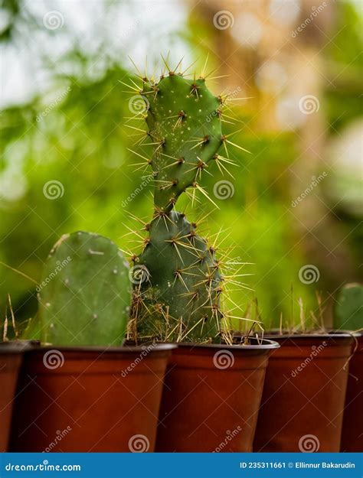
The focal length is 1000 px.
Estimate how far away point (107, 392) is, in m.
0.629
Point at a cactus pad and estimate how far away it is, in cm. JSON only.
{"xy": [181, 133], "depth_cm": 76.9}
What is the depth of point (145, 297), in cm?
76.1
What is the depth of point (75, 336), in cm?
63.6
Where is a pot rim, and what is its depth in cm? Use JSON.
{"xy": [107, 348], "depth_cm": 61.9}
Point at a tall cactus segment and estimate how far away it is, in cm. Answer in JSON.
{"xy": [171, 235], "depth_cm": 76.4}
